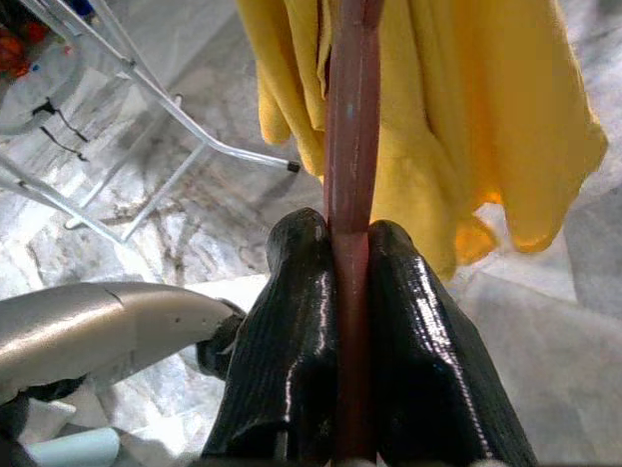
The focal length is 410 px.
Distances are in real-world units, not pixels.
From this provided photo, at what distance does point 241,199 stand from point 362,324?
1019mm

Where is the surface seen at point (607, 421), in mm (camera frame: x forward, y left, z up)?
(650, -477, -302)

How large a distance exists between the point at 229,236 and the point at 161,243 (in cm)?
21.2

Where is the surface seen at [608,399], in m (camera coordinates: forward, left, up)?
(0.659, -0.486, -0.270)

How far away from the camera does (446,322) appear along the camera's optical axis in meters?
0.062

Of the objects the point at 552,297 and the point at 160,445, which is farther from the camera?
the point at 160,445

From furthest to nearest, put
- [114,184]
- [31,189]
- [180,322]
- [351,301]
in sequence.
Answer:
[114,184]
[31,189]
[180,322]
[351,301]

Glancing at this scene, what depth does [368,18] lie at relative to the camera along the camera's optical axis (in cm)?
8.5

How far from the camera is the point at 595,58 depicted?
89.9 cm

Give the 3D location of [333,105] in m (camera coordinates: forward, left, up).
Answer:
(0.087, -0.005, 0.027)

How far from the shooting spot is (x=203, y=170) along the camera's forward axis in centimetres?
115.7

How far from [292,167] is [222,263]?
11.69 inches

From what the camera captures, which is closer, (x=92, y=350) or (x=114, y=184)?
(x=92, y=350)

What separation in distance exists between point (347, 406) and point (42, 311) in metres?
0.329

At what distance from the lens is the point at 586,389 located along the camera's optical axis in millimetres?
675

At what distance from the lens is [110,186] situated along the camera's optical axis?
49.62 inches

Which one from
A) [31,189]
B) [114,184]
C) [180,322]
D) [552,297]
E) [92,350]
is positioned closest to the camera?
[92,350]

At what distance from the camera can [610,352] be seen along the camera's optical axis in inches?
26.90

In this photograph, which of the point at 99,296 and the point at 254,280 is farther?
the point at 254,280

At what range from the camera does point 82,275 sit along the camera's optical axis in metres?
1.163

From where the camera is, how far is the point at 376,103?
0.289 ft

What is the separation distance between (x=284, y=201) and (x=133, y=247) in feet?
1.509

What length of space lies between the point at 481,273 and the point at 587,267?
0.603ft
